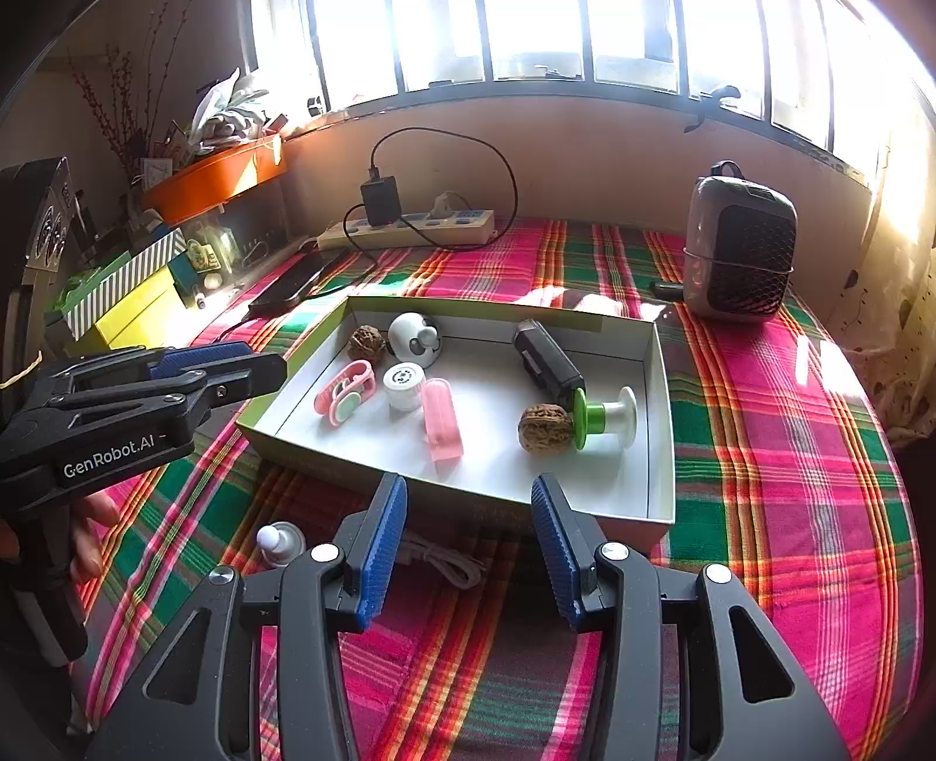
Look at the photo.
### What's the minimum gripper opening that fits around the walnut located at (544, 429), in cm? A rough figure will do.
3 centimeters or so.

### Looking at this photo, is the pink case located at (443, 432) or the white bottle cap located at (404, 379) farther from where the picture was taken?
The white bottle cap.

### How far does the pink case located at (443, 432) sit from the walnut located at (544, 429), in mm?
It's about 52 millimeters.

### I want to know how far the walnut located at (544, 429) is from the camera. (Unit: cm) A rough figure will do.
About 18 centimeters from the camera.

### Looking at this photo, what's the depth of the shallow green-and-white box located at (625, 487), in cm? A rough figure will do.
Looks like 17 centimeters.

